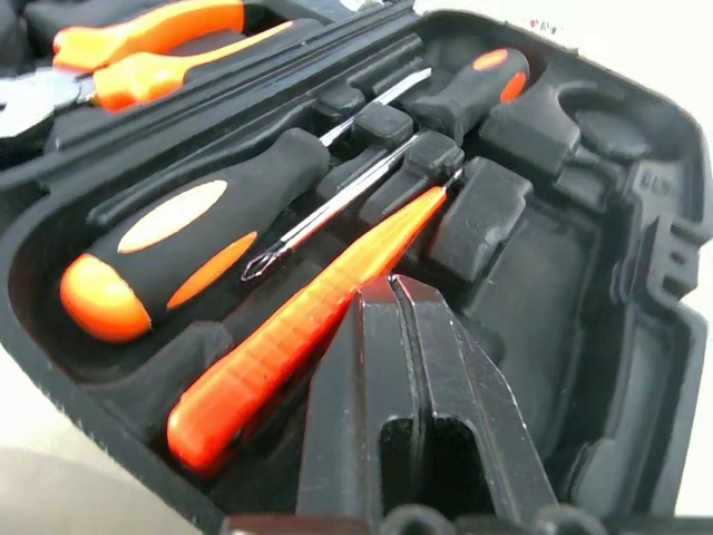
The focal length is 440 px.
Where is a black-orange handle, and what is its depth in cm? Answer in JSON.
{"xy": [491, 80], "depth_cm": 18.0}
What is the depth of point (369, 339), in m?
0.07
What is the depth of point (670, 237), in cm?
13.0
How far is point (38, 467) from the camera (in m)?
0.10
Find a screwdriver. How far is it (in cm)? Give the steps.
Position in the image: (167, 251)
Edge pixels: (177, 189), (233, 265)
Size in the image = √((233 - 177)² + (265 - 189)²) = 94 px
Real size ≈ 2.3 cm
Depth = focal length × real size / size in the image = 440 × 2.3 / 94 = 10.8 cm
